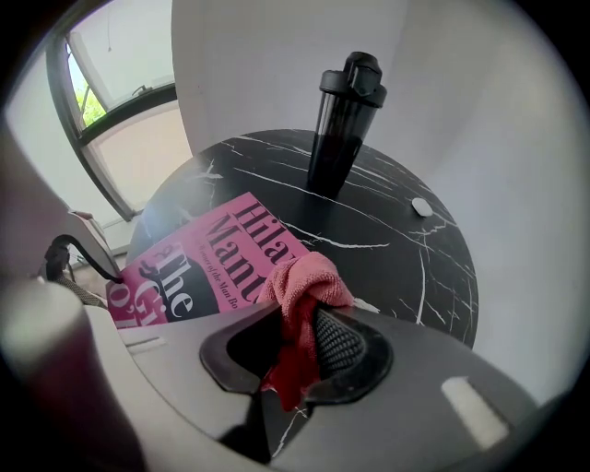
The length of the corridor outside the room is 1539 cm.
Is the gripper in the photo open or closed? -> The gripper is partly open, with its jaws on either side of a bunched cloth.
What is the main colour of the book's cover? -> The book's cover is mainly pink.
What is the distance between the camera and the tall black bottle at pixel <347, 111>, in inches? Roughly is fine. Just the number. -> 5
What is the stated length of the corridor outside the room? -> 1539 cm
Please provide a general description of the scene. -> A round, dark table with white marble-like veining stands near pale walls and a window. On it are a pink book, a dark bottle with a black lid and a small white object. In the foreground, a pinkish-red cloth is bunched between the jaws of a gripper.
